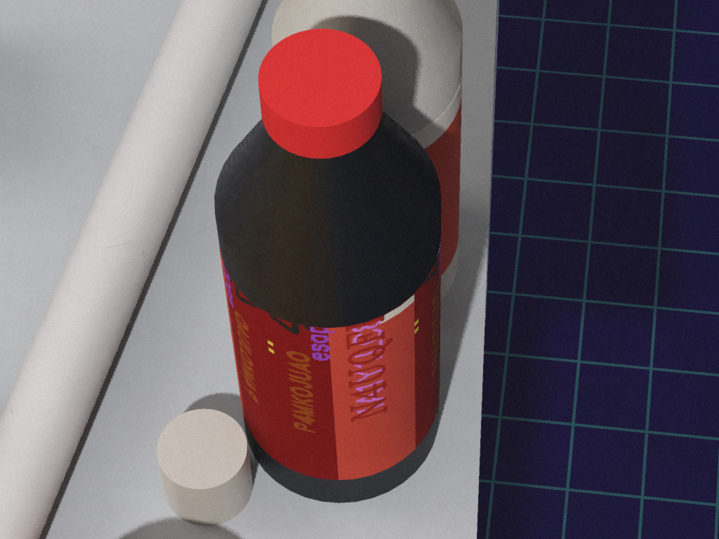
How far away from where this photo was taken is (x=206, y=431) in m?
0.661

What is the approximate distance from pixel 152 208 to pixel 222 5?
81 millimetres

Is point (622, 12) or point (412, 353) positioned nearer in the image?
point (412, 353)

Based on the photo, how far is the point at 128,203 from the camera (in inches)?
27.72

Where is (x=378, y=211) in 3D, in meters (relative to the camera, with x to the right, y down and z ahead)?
(0.005, -0.015, 0.568)

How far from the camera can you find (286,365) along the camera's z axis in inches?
24.06

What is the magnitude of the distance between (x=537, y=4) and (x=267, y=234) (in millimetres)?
1430

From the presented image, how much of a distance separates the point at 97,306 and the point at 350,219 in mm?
145

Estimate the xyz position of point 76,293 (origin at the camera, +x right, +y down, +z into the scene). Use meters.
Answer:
(-0.086, 0.007, 0.687)

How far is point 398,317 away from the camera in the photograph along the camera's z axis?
0.597 m

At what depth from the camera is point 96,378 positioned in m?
0.680

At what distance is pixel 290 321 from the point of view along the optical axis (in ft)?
1.936

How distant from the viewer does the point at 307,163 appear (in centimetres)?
55.7

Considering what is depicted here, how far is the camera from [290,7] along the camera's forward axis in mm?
611

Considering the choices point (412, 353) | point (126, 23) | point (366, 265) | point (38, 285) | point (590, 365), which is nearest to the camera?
point (366, 265)

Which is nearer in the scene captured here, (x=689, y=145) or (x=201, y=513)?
(x=201, y=513)

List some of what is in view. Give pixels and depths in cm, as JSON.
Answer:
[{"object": "cylinder", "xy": [205, 467], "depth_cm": 65.5}]

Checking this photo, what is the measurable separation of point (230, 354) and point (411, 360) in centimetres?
9.8
